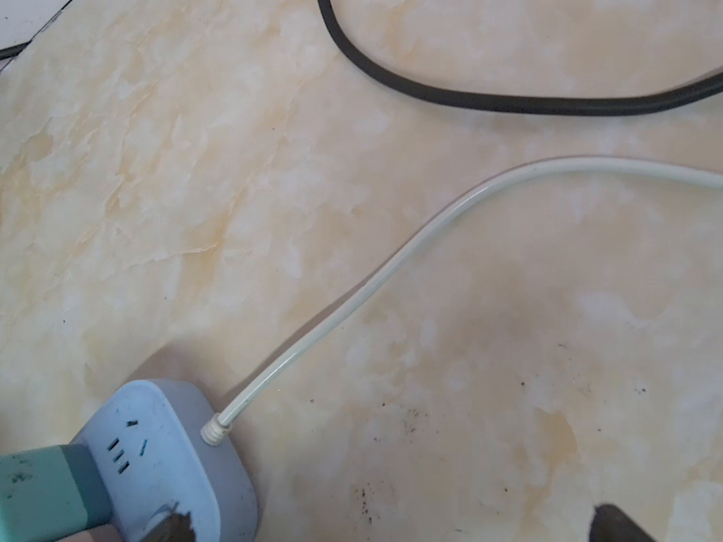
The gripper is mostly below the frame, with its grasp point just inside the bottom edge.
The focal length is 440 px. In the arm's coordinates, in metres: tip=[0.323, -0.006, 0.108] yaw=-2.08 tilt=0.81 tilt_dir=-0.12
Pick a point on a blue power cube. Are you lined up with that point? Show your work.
Blue power cube: pixel (181, 446)
Spot straight below the gripper: (480, 479)
Error right in the image ≈ -0.131 m
Error up in the image ≈ 0.011 m
Image right, in the arm's axes = (cos(yaw), sin(yaw)) = (cos(-2.08), sin(-2.08)) = (-0.487, -0.873)
Image up, in the arm's axes = (-sin(yaw), cos(yaw)) = (0.873, -0.487)
Move = error right · image right + error up · image up = -0.131 · (-0.487, -0.873) + 0.011 · (0.873, -0.487) = (0.073, 0.109) m
New position = tip + move = (0.323, -0.006) + (0.073, 0.109) = (0.396, 0.103) m
Length of the move = √(0.073² + 0.109²) = 0.131 m
Lined up (within 0.02 m)? 0.131 ≥ 0.02, so no
